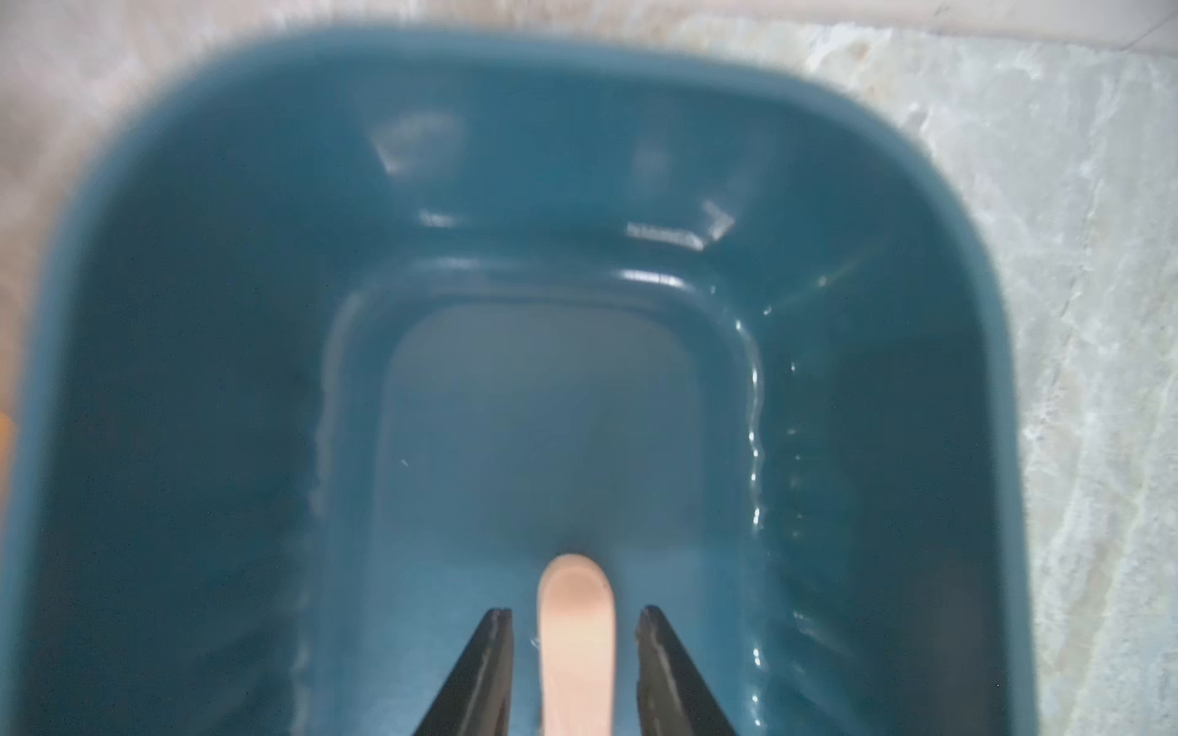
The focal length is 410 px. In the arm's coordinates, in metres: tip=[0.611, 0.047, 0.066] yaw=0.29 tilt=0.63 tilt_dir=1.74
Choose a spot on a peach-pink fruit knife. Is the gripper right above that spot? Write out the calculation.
Peach-pink fruit knife: pixel (578, 636)
Going straight down, the gripper lands at: (568, 593)
Offset right in the picture ≈ 0.002 m
Offset up in the picture ≈ -0.011 m
Picture right, in the arm's axes = (cos(yaw), sin(yaw)) = (cos(0.29), sin(0.29)) = (0.958, 0.286)
Picture up, in the arm's axes = (-sin(yaw), cos(yaw)) = (-0.286, 0.958)
Move = offset right × picture right + offset up × picture up = 0.002 × (0.958, 0.286) + (-0.011) × (-0.286, 0.958) = (0.005, -0.010) m
Goal = tip + move = (0.611, 0.047) + (0.005, -0.010) = (0.616, 0.037) m
Distance to move = √(0.005² + (-0.010)²) = 0.011 m
Lined up (within 0.02 m)? 0.011 < 0.02, so yes
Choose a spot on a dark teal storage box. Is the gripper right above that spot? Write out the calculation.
Dark teal storage box: pixel (191, 381)
Going straight down, the gripper lands at: (568, 593)
Offset right in the picture ≈ -0.082 m
Offset up in the picture ≈ 0.048 m
Picture right, in the arm's axes = (cos(yaw), sin(yaw)) = (cos(0.29), sin(0.29)) = (0.958, 0.286)
Picture up, in the arm's axes = (-sin(yaw), cos(yaw)) = (-0.286, 0.958)
Move = offset right × picture right + offset up × picture up = -0.082 × (0.958, 0.286) + 0.048 × (-0.286, 0.958) = (-0.092, 0.023) m
Goal = tip + move = (0.611, 0.047) + (-0.092, 0.023) = (0.519, 0.070) m
Distance to move = √((-0.092)² + 0.023²) = 0.095 m
Lined up (within 0.02 m)? 0.095 ≥ 0.02, so no
